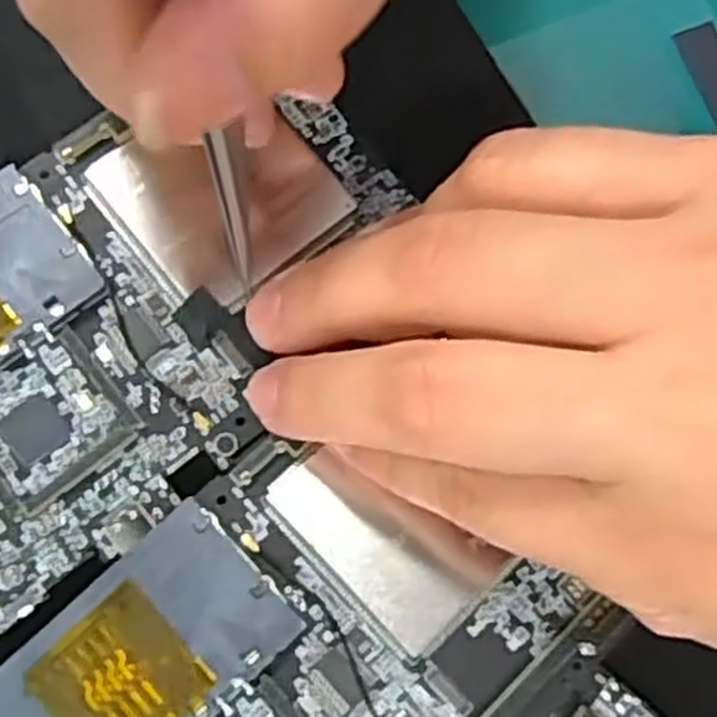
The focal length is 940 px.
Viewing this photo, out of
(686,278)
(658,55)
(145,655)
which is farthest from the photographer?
(658,55)

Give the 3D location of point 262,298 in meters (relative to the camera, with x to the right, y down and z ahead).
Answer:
(-0.019, -0.012, 0.185)

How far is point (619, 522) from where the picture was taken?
13.8 cm

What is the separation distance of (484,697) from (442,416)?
0.063 metres

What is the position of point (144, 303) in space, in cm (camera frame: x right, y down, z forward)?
(-4.3, -1.1, 18.7)

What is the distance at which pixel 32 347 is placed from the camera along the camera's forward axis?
181mm

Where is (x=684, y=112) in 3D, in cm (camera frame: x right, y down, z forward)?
(7.2, -5.5, 21.5)

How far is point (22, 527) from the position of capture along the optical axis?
0.572 ft

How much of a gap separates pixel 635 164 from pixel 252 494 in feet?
0.299

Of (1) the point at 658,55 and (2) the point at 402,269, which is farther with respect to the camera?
(1) the point at 658,55

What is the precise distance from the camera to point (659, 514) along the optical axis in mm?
133

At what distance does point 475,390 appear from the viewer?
0.455 ft

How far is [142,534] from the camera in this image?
0.577 ft

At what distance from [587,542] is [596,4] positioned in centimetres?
13.6

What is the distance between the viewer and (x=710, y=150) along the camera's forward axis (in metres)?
0.146

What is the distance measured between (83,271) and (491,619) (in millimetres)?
102

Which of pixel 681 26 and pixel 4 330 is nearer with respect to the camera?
pixel 4 330

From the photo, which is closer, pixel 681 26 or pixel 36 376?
pixel 36 376

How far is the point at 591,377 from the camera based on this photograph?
5.29 inches

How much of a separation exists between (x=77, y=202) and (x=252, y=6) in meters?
0.076

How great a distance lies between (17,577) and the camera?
172 mm

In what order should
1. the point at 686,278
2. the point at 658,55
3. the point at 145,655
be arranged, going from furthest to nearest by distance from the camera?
the point at 658,55 > the point at 145,655 > the point at 686,278

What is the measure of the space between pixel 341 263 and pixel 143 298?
47mm
